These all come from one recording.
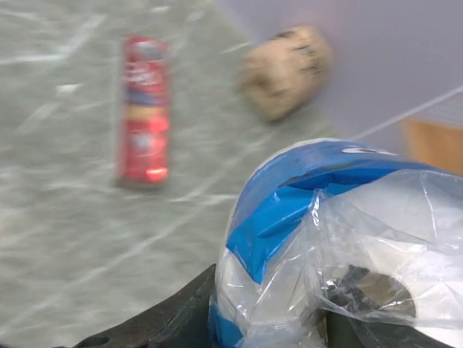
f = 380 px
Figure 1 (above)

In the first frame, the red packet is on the left.
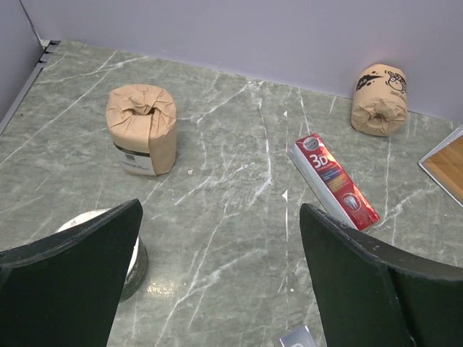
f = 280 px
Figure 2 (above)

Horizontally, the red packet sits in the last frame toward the right.
